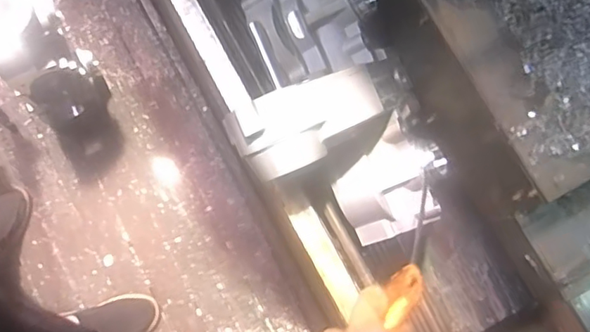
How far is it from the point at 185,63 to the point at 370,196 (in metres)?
0.637

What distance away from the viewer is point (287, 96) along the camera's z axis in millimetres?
752

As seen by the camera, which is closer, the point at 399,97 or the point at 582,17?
the point at 582,17

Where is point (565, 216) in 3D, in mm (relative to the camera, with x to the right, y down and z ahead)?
(411, 77, 886)

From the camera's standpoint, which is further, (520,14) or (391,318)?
(520,14)

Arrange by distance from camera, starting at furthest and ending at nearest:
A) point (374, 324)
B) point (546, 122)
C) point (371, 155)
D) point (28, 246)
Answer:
point (28, 246) → point (371, 155) → point (546, 122) → point (374, 324)

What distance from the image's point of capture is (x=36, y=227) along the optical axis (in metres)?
1.317

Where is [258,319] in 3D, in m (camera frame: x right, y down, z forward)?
(-0.091, 0.371, 1.340)

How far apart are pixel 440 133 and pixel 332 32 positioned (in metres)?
0.263

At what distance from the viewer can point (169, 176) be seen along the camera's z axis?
137.6 cm

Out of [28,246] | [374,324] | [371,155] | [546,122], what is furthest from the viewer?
[28,246]

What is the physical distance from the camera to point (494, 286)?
107.4 cm

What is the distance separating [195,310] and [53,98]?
596 mm

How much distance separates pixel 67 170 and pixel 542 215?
3.465ft

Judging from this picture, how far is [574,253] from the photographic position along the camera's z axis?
0.866 meters

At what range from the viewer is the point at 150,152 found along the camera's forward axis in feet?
4.542

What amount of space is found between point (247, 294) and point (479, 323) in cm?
53.8

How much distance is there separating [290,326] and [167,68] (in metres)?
0.708

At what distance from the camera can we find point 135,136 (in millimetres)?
1387

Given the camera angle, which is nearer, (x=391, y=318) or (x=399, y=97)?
(x=391, y=318)

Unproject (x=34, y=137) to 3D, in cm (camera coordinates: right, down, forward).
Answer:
(-65.3, -7.1, 134.5)

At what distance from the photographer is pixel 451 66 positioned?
942mm

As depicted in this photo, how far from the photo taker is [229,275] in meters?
1.352
